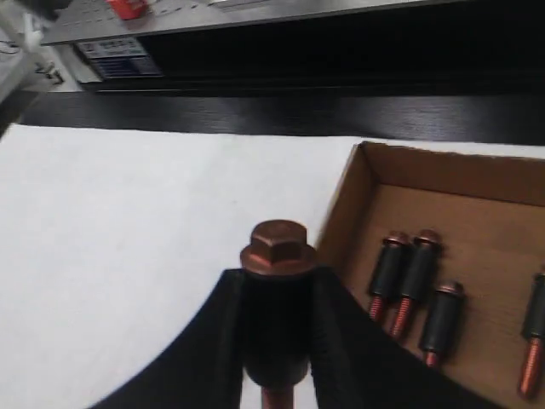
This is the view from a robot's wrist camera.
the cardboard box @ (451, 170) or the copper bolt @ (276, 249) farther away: the cardboard box
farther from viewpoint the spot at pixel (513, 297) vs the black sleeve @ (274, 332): the spot at pixel (513, 297)
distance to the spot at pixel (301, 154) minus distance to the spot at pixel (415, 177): 7 cm
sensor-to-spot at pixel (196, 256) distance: 34 cm
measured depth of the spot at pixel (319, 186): 34 cm
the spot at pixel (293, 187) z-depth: 35 cm
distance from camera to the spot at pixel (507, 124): 31 cm
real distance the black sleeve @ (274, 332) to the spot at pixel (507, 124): 28 cm
